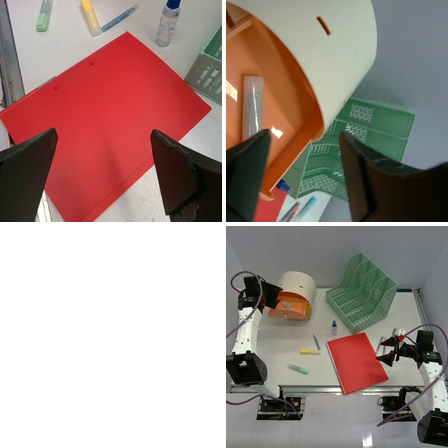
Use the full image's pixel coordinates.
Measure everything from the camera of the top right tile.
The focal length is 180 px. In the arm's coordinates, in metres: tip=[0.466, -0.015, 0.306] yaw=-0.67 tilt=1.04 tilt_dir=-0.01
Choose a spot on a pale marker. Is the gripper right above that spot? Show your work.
Pale marker: at (253, 109)
Where the gripper would land: (237, 111)
Error right in the picture ≈ 0.012 m
Error up in the picture ≈ 0.002 m
Picture right, in the arm's axes = (cos(yaw), sin(yaw)) = (cos(-0.67), sin(-0.67)) = (0.784, -0.621)
Picture up, in the arm's axes = (-sin(yaw), cos(yaw)) = (0.621, 0.784)
Move = error right × picture right + error up × picture up = 0.012 × (0.784, -0.621) + 0.002 × (0.621, 0.784) = (0.011, -0.006) m
New position = tip + move = (0.466, -0.015) + (0.011, -0.006) = (0.477, -0.021) m
Length of the move = √(0.011² + (-0.006)²) = 0.013 m
Lined up (within 0.02 m)? 0.013 < 0.02, so yes
